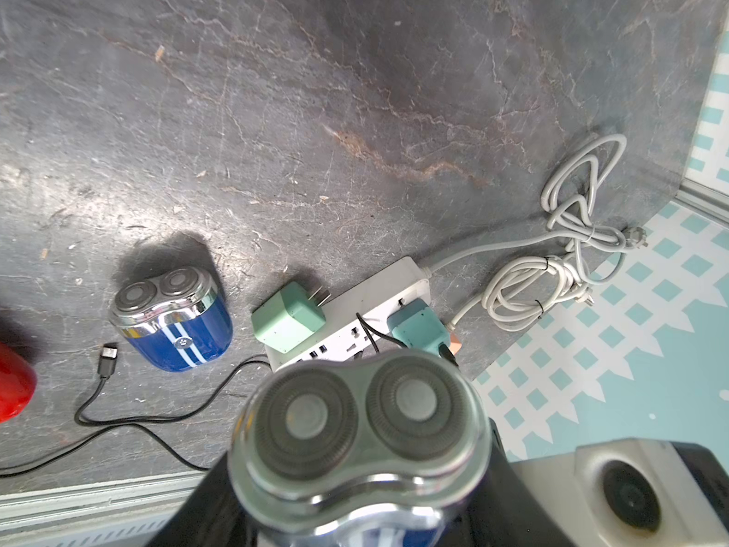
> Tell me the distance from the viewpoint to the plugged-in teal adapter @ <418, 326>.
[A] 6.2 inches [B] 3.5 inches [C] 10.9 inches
C
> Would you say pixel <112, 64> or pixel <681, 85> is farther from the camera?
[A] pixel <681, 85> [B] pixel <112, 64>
A
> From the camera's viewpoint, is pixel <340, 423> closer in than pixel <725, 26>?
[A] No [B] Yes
B
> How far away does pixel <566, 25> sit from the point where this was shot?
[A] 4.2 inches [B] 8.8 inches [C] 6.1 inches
B
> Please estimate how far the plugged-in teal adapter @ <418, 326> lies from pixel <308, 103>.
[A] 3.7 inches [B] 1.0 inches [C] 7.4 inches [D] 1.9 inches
C
